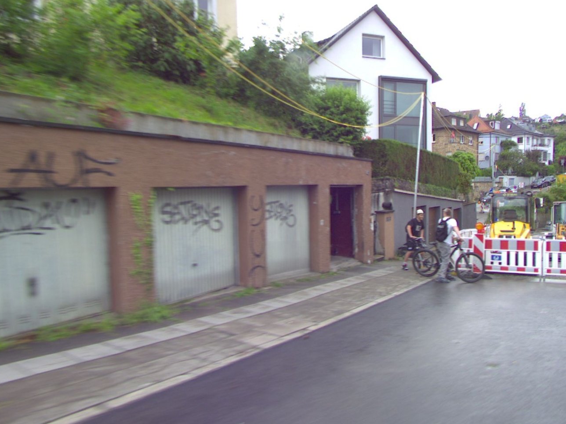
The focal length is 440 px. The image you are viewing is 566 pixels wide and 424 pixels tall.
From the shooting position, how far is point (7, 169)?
5.02m

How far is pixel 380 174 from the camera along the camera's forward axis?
16758mm

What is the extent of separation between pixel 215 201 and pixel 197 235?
2.46ft

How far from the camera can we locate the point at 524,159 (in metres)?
77.4

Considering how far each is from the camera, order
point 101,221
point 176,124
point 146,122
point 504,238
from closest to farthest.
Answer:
point 101,221 → point 146,122 → point 176,124 → point 504,238

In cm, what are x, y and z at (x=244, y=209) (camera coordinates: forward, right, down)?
(865, -77, -5)

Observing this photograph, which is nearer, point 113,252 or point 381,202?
point 113,252

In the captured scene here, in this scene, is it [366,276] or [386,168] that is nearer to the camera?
[366,276]

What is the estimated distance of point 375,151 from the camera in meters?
16.8

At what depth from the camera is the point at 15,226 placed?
5.38m

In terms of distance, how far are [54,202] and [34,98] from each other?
1329 mm

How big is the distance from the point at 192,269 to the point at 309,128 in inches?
451

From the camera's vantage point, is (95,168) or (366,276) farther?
(366,276)

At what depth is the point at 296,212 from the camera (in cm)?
1068

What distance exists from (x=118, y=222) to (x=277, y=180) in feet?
12.8

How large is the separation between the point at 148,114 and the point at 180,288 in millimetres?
3087

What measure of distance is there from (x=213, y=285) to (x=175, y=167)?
8.05 feet

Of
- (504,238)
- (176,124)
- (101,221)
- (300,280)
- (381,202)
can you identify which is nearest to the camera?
(101,221)

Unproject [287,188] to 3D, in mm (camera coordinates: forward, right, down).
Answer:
(10344, 114, -538)

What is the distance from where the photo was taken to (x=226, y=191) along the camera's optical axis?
8583mm

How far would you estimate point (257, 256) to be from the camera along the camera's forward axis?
889 centimetres

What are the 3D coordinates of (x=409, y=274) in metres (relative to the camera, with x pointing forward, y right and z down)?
(11.73, 3.40, 1.60)

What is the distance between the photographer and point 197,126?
8.16 meters
